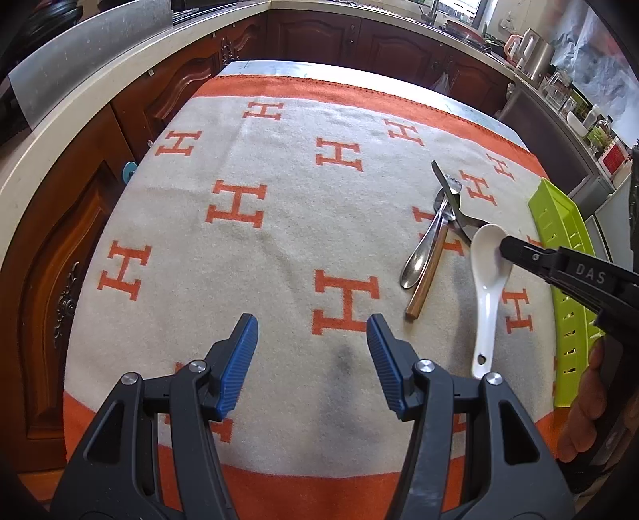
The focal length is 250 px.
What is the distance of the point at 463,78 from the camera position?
716 mm

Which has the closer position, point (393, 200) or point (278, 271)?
point (278, 271)

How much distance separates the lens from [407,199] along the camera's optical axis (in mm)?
212

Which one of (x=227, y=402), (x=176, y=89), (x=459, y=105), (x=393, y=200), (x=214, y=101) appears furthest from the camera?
(x=459, y=105)

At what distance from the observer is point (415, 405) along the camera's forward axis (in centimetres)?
6.3

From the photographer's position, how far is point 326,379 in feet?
0.44

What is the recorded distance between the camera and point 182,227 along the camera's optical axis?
0.571 feet

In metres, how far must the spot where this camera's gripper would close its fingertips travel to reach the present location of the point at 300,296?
0.03

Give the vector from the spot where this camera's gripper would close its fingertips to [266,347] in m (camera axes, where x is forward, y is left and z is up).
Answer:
(0.011, 0.029, -0.025)

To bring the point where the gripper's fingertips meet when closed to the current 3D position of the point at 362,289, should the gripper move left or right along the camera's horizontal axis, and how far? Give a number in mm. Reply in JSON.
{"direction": "right", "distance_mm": 34}

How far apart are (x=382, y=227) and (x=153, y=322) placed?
0.612ft

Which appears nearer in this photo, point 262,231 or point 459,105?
point 262,231

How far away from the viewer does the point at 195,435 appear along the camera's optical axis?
0.05 metres

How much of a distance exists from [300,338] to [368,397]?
59mm

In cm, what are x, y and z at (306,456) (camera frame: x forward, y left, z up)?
(11.0, 0.4, -12.3)

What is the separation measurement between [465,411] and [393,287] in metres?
0.11

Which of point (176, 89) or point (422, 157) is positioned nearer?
point (422, 157)

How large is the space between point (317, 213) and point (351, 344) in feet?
0.34

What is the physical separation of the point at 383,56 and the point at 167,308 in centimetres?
107.5

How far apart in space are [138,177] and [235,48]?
0.58 metres

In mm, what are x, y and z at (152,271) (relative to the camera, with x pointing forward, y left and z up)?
(154, 119, -15)

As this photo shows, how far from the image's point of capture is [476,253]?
16.2 cm

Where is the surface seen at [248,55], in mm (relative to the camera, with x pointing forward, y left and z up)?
(594, 211, 637)

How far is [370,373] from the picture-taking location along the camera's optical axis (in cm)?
13.9

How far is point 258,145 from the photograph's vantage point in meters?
0.23

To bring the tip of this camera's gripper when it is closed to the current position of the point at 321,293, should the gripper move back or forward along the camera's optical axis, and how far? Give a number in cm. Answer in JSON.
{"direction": "forward", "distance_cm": 3.1}

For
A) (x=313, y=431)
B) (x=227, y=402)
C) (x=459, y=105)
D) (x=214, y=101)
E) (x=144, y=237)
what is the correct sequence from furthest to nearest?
(x=459, y=105), (x=214, y=101), (x=144, y=237), (x=313, y=431), (x=227, y=402)
